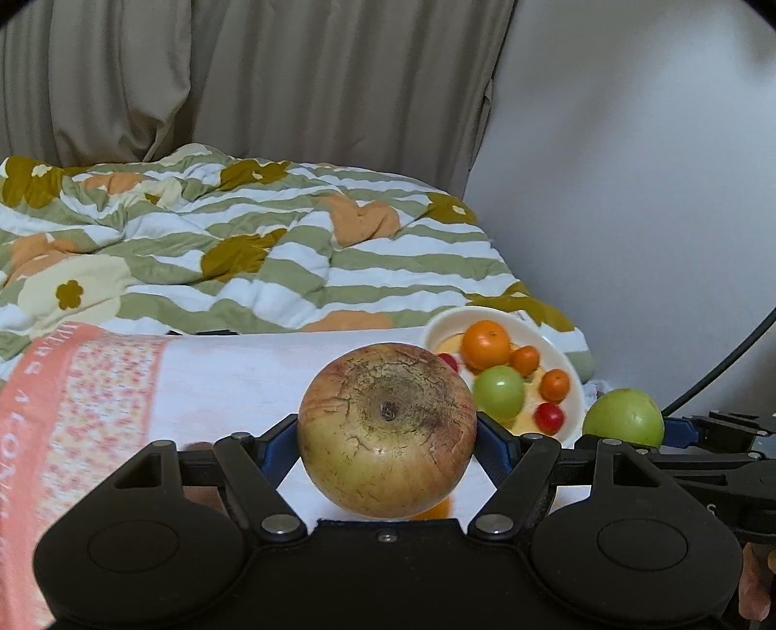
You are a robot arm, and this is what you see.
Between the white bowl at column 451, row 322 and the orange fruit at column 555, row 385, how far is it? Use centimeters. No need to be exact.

14 cm.

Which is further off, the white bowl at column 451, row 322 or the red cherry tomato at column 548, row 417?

The white bowl.

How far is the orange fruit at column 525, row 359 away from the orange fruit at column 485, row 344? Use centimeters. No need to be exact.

6 cm.

